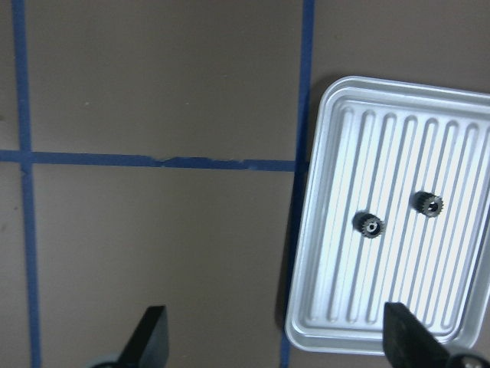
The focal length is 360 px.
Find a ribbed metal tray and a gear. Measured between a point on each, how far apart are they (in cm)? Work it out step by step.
Ribbed metal tray: pixel (393, 141), depth ≈ 32.6 cm
Gear: pixel (427, 203), depth ≈ 32.6 cm
Offset across the image ≈ 6.5 cm
Depth offset = 32.6 − 32.6 = 0.0 cm
Total distance = √(offset across the image² + depth offset²) = √(6.5² + 0.0²) = 6.5 cm
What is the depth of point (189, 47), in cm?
30.0
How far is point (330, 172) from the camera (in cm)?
32.7
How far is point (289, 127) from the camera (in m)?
0.32
